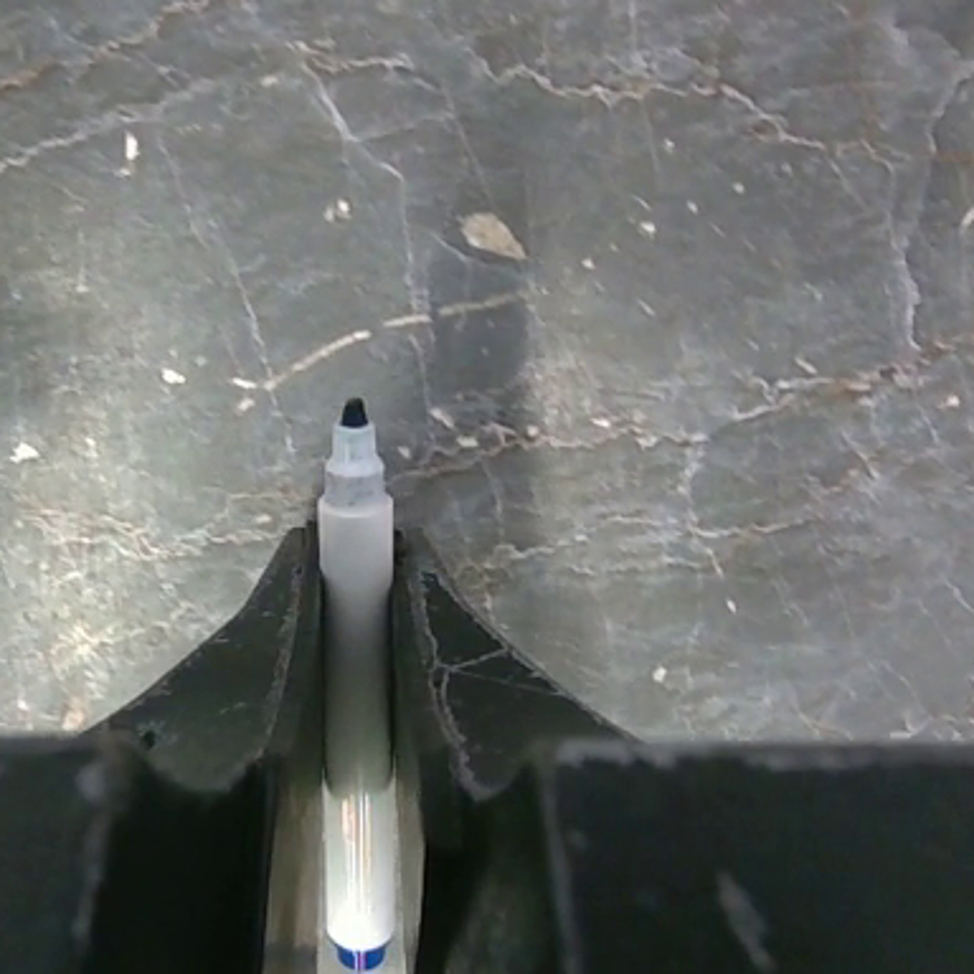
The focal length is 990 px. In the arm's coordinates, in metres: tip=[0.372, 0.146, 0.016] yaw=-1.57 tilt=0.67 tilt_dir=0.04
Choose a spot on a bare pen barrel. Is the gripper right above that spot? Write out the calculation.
Bare pen barrel: pixel (361, 678)
Spot straight below the gripper: (360, 561)
Offset right in the picture ≈ 0.001 m
Offset up in the picture ≈ -0.008 m
Picture right, in the arm's axes = (cos(yaw), sin(yaw)) = (cos(-1.57), sin(-1.57)) = (0.001, -1.000)
Picture up, in the arm's axes = (-sin(yaw), cos(yaw)) = (1.000, 0.001)
Move = offset right × picture right + offset up × picture up = 0.001 × (0.001, -1.000) + (-0.008) × (1.000, 0.001) = (-0.008, -0.001) m
Target = tip + move = (0.372, 0.146) + (-0.008, -0.001) = (0.364, 0.145) m
Distance to move = √((-0.008)² + (-0.001)²) = 0.008 m
Lined up (within 0.02 m)? 0.008 < 0.02, so yes
